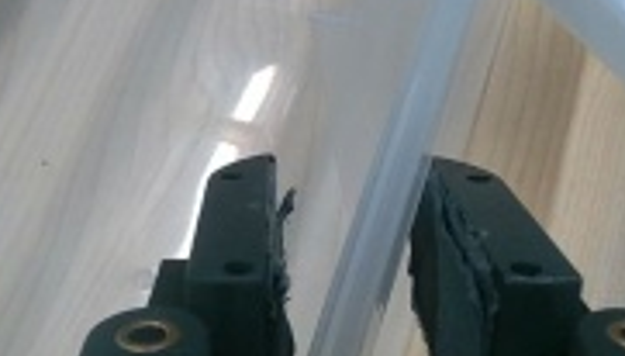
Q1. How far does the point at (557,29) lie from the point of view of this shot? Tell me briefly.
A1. Approximately 0.221 m.

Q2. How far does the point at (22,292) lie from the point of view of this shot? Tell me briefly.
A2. Approximately 0.199 m.

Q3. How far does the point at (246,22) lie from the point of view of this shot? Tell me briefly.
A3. Approximately 0.237 m.

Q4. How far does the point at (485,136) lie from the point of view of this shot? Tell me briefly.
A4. Approximately 0.206 m.

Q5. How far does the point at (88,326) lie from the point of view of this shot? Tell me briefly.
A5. Approximately 0.192 m.

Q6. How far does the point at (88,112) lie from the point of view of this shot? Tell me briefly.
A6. Approximately 0.227 m.

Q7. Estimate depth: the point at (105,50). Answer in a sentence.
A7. It's about 0.239 m away.

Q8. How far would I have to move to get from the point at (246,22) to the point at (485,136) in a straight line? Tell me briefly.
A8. About 0.083 m, straight-line.

